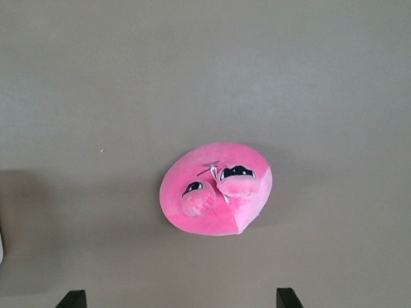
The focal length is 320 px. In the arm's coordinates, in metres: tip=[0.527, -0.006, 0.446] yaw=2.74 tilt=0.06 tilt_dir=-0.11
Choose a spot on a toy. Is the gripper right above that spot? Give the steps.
Toy: at (218, 190)
Where the gripper would land: (204, 198)
Offset right in the picture ~ 0.017 m
Offset up in the picture ~ 0.005 m
Picture right, in the arm's axes = (cos(yaw), sin(yaw)) = (cos(2.74), sin(2.74)) = (-0.920, 0.391)
Picture up, in the arm's axes = (-sin(yaw), cos(yaw)) = (-0.391, -0.920)
Move = offset right * picture right + offset up * picture up = 0.017 * (-0.920, 0.391) + 0.005 * (-0.391, -0.920) = (-0.018, 0.002) m
New position = tip + move = (0.527, -0.006) + (-0.018, 0.002) = (0.509, -0.004) m
Length of the move = sqrt((-0.018)**2 + 0.002**2) = 0.018 m
Lined up (within 0.02 m)? 0.018 < 0.02, so yes
